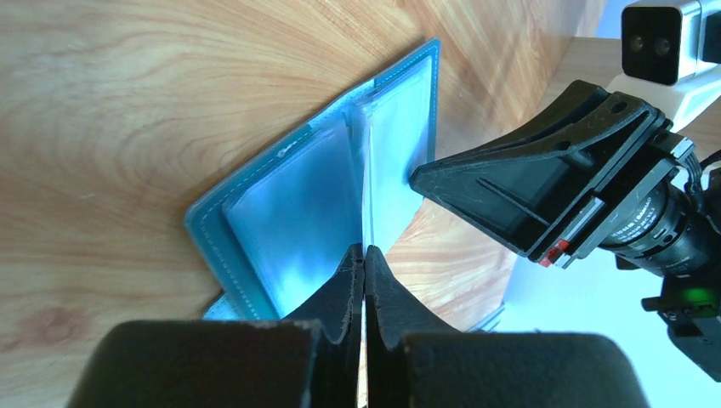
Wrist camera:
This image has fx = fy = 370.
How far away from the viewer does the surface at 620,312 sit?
Somewhere near 68.4cm.
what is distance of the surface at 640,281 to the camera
Estimated at 67.1cm.
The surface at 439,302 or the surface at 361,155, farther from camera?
The surface at 439,302 lies farther out.
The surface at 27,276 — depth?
Close to 8.6cm.
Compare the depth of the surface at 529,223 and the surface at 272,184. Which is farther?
My answer is the surface at 529,223.
